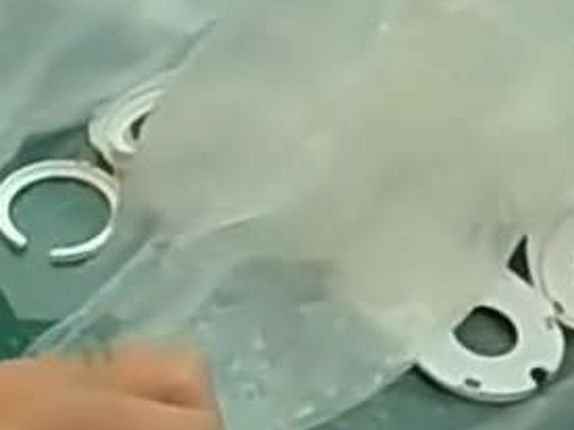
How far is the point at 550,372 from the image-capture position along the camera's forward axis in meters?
0.497

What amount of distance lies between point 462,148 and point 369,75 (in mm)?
40

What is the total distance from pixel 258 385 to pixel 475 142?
112 millimetres

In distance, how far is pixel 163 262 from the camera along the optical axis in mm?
471

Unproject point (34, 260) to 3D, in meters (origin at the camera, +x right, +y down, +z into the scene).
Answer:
(-0.095, 0.017, 0.514)

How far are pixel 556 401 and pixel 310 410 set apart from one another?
0.085 m

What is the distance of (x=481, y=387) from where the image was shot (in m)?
0.489

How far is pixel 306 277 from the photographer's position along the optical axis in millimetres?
482

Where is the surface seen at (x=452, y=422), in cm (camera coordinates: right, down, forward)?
(5.5, 7.1, 48.0)

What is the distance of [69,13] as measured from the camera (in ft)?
1.825

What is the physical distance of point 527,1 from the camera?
1.528ft

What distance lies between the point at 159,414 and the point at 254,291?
14.2 cm

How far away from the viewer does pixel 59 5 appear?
0.553 m

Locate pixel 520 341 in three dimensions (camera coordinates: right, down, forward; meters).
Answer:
(0.081, 0.045, 0.503)

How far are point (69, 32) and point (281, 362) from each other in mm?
177

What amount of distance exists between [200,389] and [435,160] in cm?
16.9

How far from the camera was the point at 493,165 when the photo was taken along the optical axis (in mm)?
486

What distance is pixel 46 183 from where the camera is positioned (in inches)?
21.44
